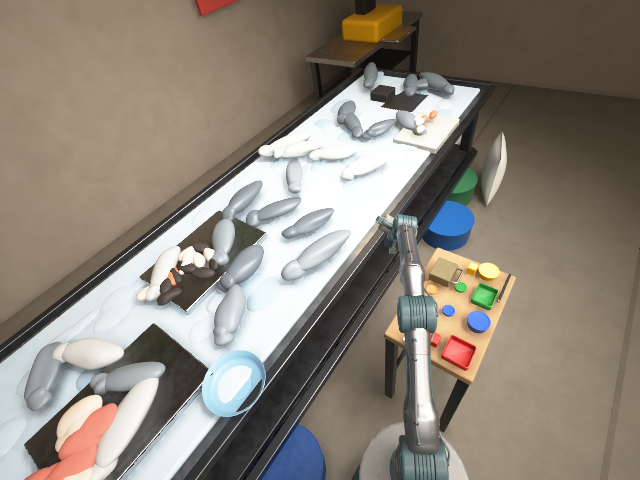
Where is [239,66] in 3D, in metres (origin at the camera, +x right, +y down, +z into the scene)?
(-0.969, -2.088, 4.028)

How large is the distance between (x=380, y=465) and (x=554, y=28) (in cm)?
504.6

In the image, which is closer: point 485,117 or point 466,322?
point 466,322

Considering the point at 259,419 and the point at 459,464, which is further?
the point at 259,419

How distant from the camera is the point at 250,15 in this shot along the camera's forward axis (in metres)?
3.901

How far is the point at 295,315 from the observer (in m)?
1.556

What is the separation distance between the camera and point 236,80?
406.4 cm

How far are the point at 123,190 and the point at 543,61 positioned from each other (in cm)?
521.7

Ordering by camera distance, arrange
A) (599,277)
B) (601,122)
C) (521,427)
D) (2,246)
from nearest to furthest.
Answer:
(521,427) < (599,277) < (2,246) < (601,122)

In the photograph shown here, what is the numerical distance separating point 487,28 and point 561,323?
3945 millimetres

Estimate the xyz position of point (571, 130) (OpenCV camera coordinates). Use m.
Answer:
(2.798, -1.218, 3.725)

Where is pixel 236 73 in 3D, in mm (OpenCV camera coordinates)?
(-1005, -2004, 4029)

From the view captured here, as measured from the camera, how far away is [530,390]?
2.048 m

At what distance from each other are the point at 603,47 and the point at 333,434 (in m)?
4.965

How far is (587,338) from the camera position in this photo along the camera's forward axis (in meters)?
2.207

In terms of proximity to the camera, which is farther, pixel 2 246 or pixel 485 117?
pixel 485 117

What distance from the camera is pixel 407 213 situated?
2678mm

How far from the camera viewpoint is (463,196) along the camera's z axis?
3.042 m

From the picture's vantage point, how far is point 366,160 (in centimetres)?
214.8

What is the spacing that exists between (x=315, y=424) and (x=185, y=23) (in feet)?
12.397

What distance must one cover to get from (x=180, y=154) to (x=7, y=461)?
3136mm

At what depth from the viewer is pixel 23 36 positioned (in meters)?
2.452

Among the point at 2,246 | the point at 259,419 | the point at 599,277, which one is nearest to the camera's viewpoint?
the point at 259,419
